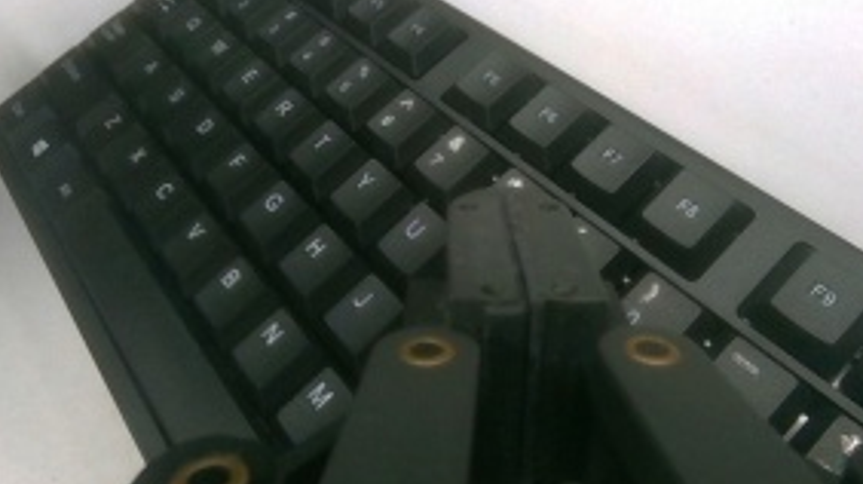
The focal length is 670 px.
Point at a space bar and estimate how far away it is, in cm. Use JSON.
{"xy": [194, 408], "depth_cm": 14.0}
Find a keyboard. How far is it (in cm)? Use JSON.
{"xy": [243, 145], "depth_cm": 17.4}
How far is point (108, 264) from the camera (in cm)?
16.8
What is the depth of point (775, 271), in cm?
12.2
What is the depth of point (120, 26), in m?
0.221
